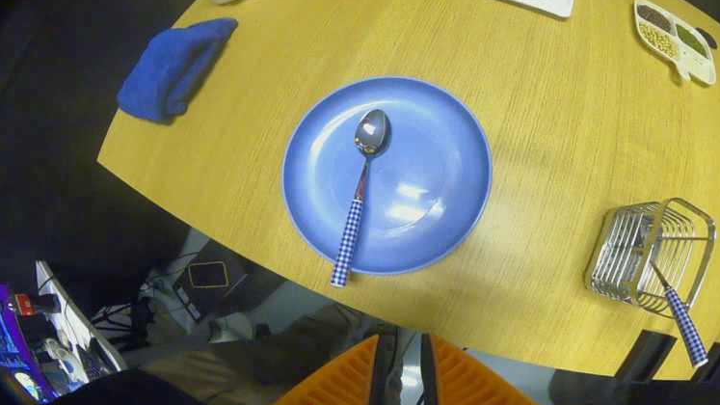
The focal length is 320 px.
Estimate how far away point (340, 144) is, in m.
0.31
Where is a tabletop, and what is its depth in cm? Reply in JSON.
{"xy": [573, 117], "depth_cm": 29.5}
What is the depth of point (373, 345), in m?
0.13
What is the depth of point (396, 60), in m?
0.32
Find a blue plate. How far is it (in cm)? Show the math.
Position in the image: (439, 147)
Edge pixels: (281, 175), (491, 175)
Size in pixels = 491 − 281 = 210 px
True size ≈ 19.9 cm
Depth = focal length × true size / size in pixels = 320 × 19.9 / 210 = 30.3 cm
